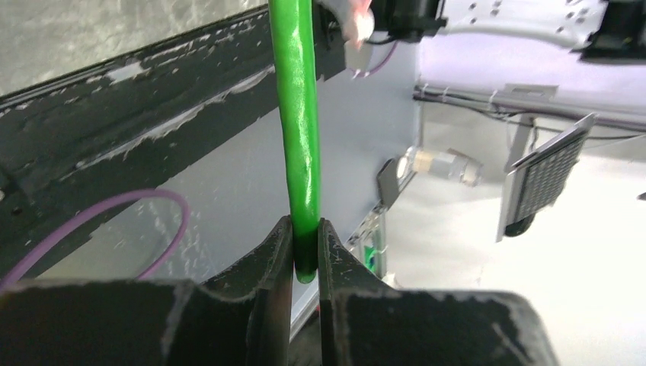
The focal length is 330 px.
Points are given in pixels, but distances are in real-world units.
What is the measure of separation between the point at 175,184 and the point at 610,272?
1.312 meters

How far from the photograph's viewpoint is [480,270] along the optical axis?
1.401 meters

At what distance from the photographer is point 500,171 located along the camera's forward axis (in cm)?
104.6

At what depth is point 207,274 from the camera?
0.436 m

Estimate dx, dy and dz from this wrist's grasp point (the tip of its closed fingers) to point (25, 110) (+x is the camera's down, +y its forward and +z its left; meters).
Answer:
(-0.074, 0.095, 0.217)

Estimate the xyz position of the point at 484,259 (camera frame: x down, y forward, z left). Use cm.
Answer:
(30.7, 134.6, -67.0)

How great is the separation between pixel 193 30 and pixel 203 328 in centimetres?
36.5

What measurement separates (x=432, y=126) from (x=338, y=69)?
0.567 meters

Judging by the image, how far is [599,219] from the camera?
37.88 inches

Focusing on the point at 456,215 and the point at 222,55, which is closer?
the point at 222,55

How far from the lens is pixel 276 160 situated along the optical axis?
1.596ft

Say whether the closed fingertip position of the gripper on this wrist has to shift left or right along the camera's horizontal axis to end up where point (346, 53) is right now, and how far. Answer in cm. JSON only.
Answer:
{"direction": "right", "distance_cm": 4.8}

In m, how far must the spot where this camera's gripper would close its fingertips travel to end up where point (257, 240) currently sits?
0.370

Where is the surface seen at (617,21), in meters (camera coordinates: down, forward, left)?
(-0.201, 0.403, -0.364)

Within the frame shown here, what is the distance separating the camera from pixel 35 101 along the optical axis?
247mm

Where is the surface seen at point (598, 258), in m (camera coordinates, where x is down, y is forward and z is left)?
(0.233, 1.039, -0.883)

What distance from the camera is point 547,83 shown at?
0.717 metres

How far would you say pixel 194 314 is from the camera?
35mm

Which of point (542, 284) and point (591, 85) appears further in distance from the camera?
point (542, 284)

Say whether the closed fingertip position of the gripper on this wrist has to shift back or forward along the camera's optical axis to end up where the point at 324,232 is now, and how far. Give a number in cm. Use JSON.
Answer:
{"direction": "back", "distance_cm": 3.2}

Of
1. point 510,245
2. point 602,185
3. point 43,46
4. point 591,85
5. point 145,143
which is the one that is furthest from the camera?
point 510,245

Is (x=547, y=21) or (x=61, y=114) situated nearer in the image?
(x=61, y=114)

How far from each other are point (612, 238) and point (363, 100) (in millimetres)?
913

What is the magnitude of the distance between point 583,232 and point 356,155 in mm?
842

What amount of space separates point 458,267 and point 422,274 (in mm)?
215

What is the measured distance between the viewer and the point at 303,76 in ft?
0.408

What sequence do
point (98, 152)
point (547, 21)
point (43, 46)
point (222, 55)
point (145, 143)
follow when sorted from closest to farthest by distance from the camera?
1. point (43, 46)
2. point (98, 152)
3. point (145, 143)
4. point (222, 55)
5. point (547, 21)
